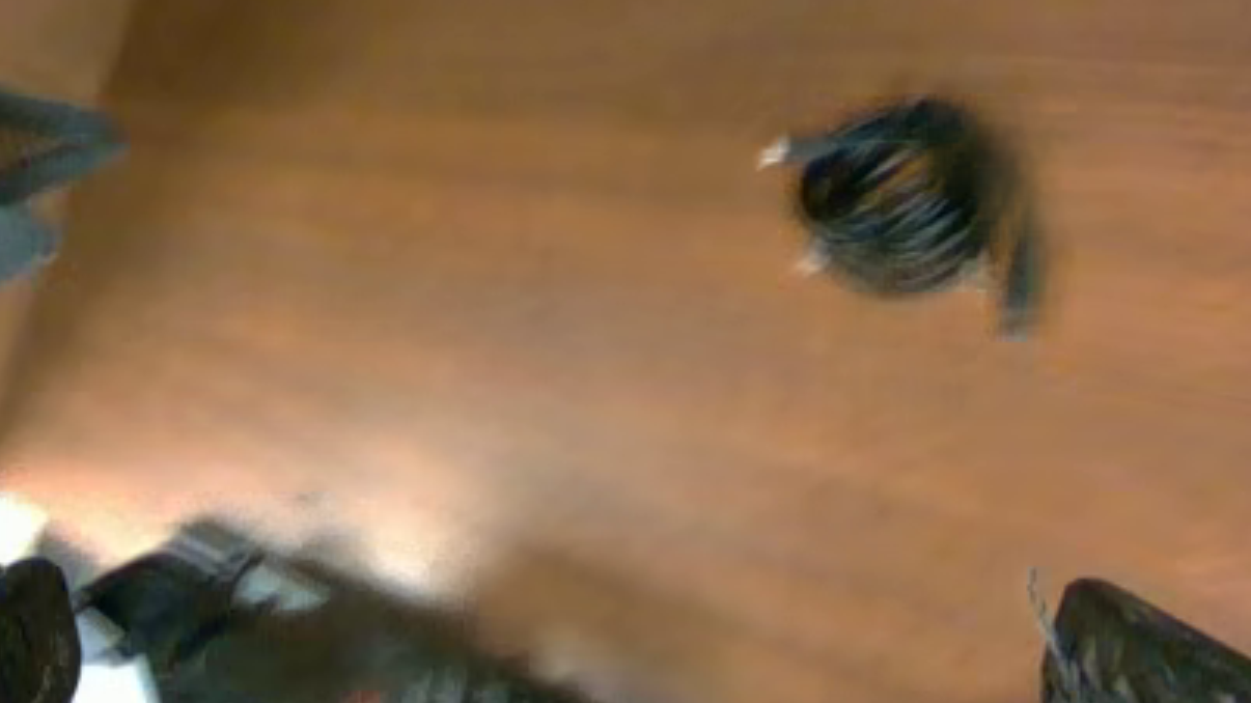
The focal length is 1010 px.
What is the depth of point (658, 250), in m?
0.561
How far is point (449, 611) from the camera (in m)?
0.578
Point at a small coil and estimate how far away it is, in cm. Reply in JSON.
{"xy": [913, 206], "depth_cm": 47.9}
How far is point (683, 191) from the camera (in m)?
0.562
